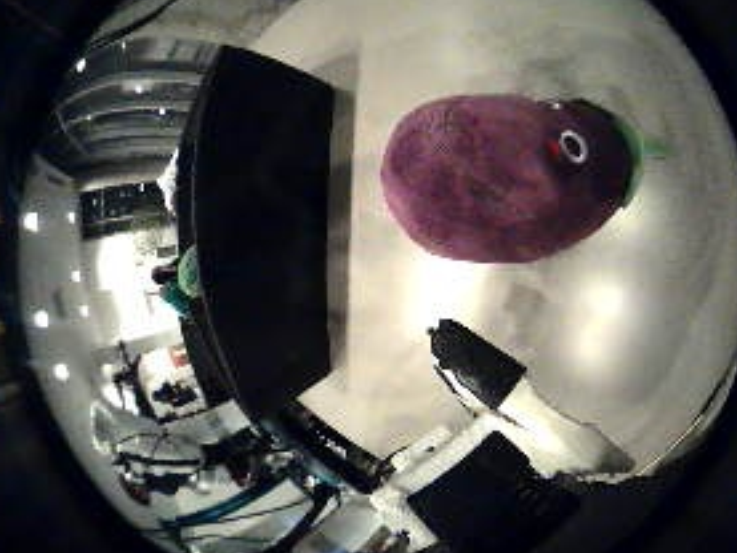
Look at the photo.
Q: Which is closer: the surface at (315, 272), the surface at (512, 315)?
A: The surface at (512, 315)
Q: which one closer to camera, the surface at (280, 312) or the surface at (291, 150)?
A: The surface at (291, 150)
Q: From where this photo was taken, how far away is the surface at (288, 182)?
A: 168 millimetres
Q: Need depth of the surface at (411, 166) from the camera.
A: 73 millimetres
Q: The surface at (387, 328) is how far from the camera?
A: 207 millimetres
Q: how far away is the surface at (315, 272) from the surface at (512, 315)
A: 199 millimetres
